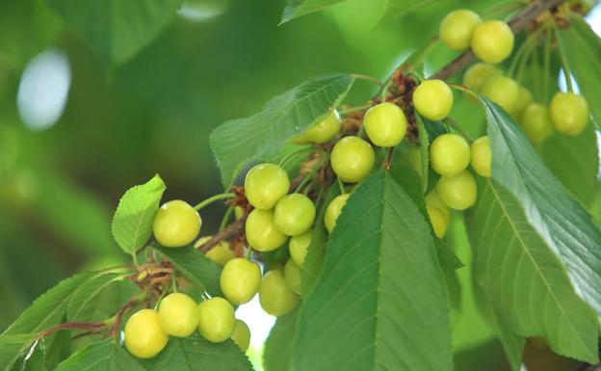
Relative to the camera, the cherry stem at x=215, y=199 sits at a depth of 579 millimetres.
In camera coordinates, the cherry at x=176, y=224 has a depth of 557 millimetres.
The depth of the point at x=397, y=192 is 529 millimetres.
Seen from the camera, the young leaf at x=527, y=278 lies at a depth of 560 millimetres.
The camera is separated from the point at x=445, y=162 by 542 millimetres.
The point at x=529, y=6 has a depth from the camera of 656 millimetres.
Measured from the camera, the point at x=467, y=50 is 637 millimetres away.
